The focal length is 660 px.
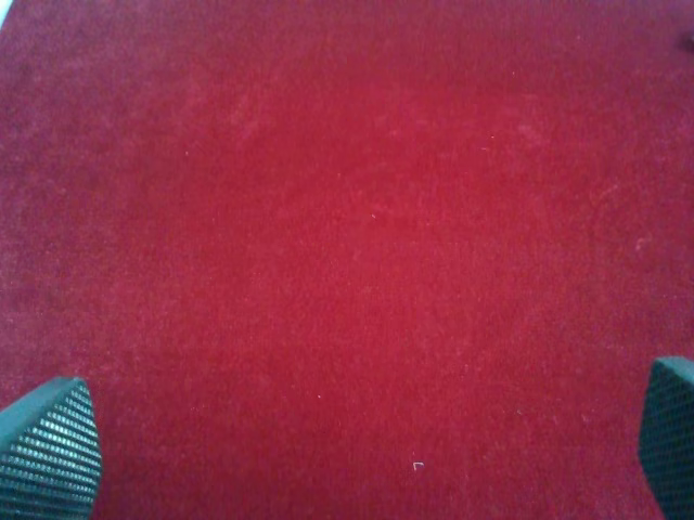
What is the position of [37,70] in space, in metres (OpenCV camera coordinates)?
(-0.239, -0.146, 0.511)

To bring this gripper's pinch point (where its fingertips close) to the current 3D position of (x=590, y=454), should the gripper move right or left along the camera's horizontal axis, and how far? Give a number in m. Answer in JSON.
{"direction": "right", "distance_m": 0.126}

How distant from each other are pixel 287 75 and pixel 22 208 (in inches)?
8.51

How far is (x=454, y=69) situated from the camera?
531 mm

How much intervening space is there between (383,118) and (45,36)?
0.921 feet

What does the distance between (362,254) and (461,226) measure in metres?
0.071

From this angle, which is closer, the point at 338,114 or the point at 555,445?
the point at 555,445

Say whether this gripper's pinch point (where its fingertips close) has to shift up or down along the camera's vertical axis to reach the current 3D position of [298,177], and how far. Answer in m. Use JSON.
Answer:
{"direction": "up", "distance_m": 0.087}

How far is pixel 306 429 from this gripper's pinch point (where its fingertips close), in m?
0.253

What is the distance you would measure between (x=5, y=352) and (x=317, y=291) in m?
0.181

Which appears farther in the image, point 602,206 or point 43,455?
point 602,206

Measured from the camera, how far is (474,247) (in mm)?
435

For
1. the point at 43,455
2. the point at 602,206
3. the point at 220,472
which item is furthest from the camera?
the point at 602,206

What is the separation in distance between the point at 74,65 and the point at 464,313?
0.355 m

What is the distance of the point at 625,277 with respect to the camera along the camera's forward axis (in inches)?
16.78

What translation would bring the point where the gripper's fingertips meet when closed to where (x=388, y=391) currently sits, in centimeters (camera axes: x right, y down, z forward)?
(1.8, 4.6, 25.7)

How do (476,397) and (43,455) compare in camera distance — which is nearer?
(43,455)

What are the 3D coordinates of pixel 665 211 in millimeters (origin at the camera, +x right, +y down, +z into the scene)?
(216, -34, 457)

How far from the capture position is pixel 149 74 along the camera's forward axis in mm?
514

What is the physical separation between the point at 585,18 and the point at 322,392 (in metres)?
0.408

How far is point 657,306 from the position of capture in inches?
16.37

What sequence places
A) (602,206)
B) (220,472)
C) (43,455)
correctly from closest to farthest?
1. (43,455)
2. (220,472)
3. (602,206)

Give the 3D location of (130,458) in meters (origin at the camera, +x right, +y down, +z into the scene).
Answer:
(-0.115, 0.104, 0.351)

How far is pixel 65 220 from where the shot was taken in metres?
0.435

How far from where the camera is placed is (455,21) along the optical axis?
0.565 metres

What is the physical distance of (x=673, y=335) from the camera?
40.4 centimetres

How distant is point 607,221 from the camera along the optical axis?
45.1cm
